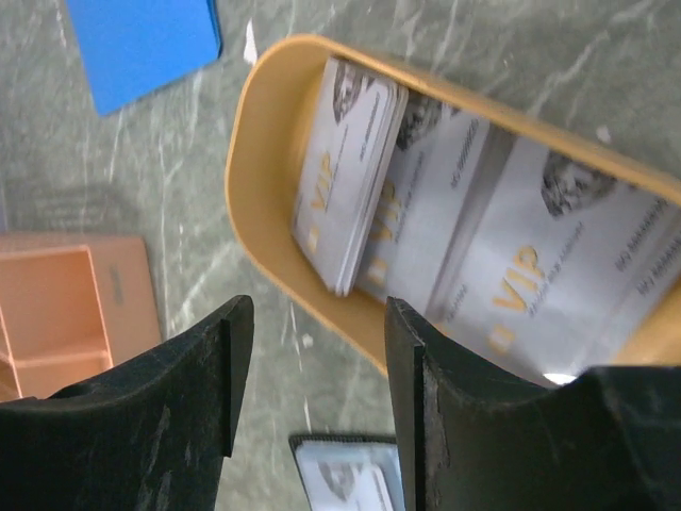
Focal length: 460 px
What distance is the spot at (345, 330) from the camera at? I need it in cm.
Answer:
About 18.7cm
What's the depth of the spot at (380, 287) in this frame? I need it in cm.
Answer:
About 20.0cm
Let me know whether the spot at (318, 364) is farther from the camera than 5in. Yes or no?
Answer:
Yes
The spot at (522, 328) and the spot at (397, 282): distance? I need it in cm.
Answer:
About 5.1cm
